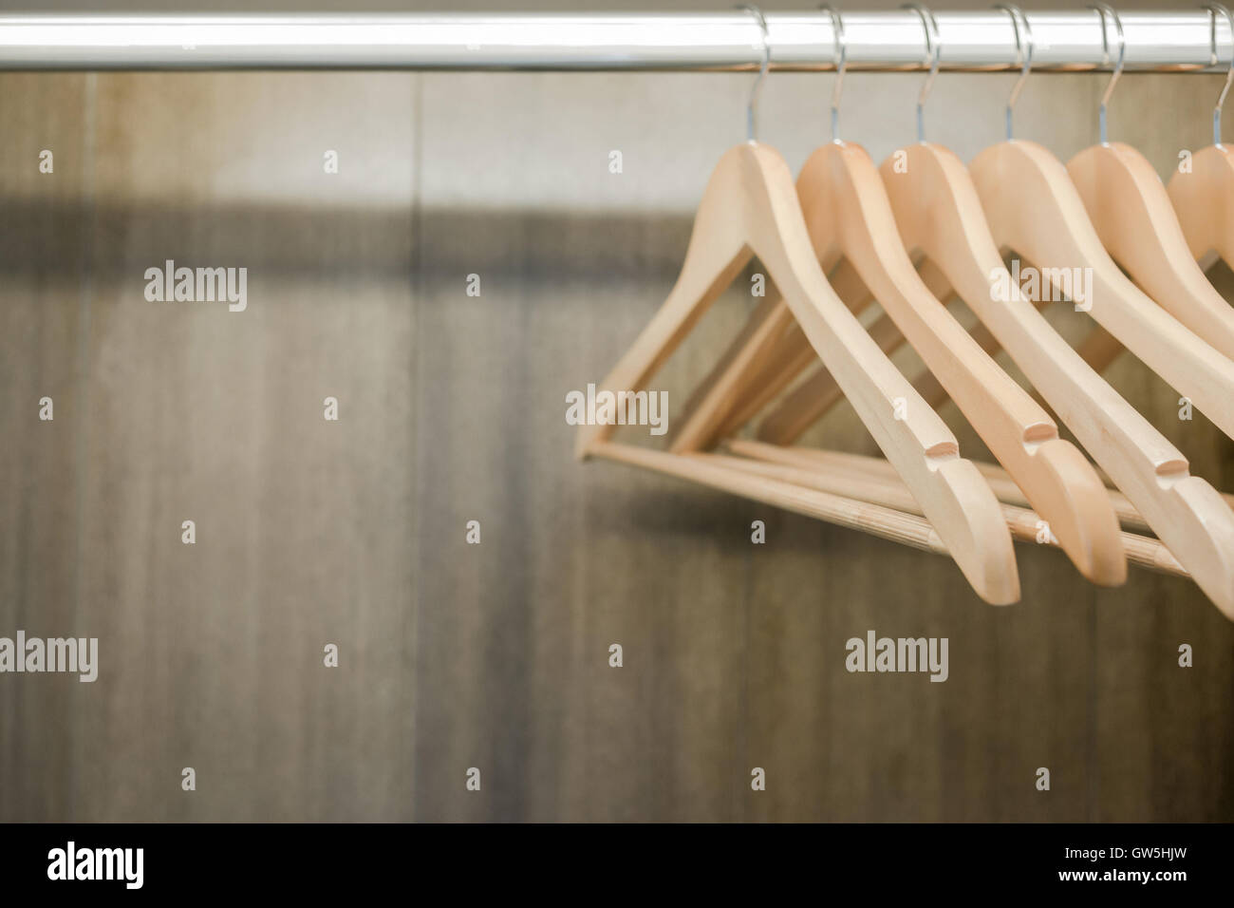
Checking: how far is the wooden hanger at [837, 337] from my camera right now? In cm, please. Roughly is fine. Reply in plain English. I'd say 50 centimetres.
